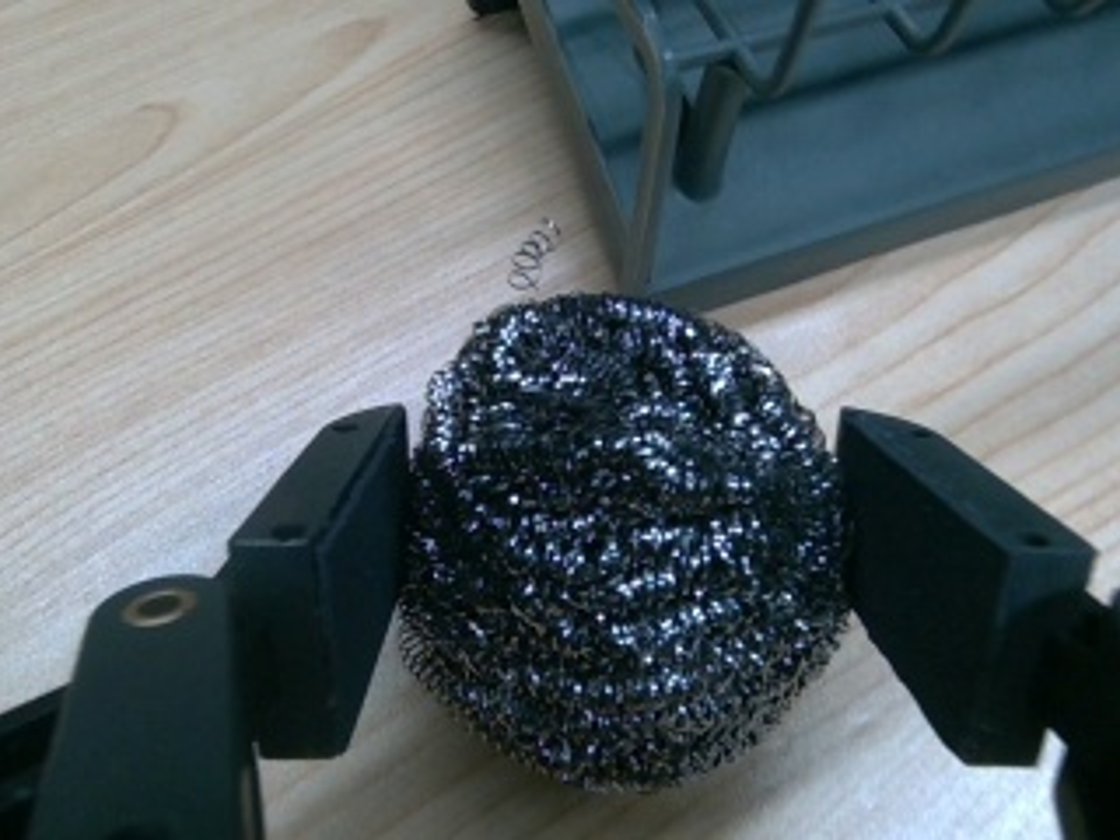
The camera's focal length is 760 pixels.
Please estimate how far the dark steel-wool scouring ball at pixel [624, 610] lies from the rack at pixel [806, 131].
Looks like 10.6cm.
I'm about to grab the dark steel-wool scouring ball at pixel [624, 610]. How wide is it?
About 4.7cm, judging by the image.
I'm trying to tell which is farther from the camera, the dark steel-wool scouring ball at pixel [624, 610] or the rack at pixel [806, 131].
The rack, I'd say.
